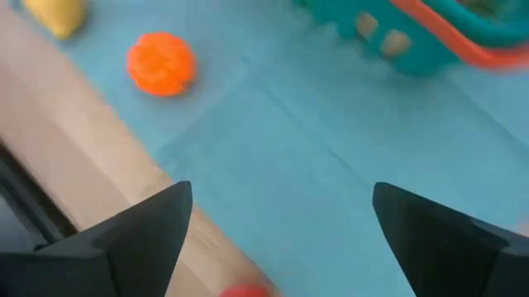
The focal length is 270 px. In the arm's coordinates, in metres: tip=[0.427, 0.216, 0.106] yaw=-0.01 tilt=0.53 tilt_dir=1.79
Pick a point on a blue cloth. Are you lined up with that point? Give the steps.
Blue cloth: at (300, 124)
Spot straight below the gripper: (295, 191)
Offset right in the image ~ 0.004 m
Offset up in the image ~ 0.055 m
Image right, in the arm's axes = (cos(yaw), sin(yaw)) = (cos(-0.01), sin(-0.01)) = (1.000, -0.010)
Image up, in the arm's axes = (-sin(yaw), cos(yaw)) = (0.010, 1.000)
Move = offset right * image right + offset up * image up = 0.004 * (1.000, -0.010) + 0.055 * (0.010, 1.000) = (0.005, 0.055) m
Target = tip + move = (0.427, 0.216) + (0.005, 0.055) = (0.432, 0.271) m
Length of the move = sqrt(0.005**2 + 0.055**2) = 0.055 m
Lined up (within 0.02 m)? 0.055 >= 0.02, so no
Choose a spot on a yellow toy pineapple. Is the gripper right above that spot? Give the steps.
Yellow toy pineapple: at (59, 13)
Spot straight below the gripper: (295, 191)
Offset right in the image ~ -0.202 m
Offset up in the image ~ 0.152 m
Image right, in the arm's axes = (cos(yaw), sin(yaw)) = (cos(-0.01), sin(-0.01)) = (1.000, -0.010)
Image up, in the arm's axes = (-sin(yaw), cos(yaw)) = (0.010, 1.000)
Move = offset right * image right + offset up * image up = -0.202 * (1.000, -0.010) + 0.152 * (0.010, 1.000) = (-0.200, 0.154) m
Target = tip + move = (0.427, 0.216) + (-0.200, 0.154) = (0.227, 0.370) m
Length of the move = sqrt((-0.200)**2 + 0.154**2) = 0.252 m
Lined up (within 0.02 m)? 0.252 >= 0.02, so no
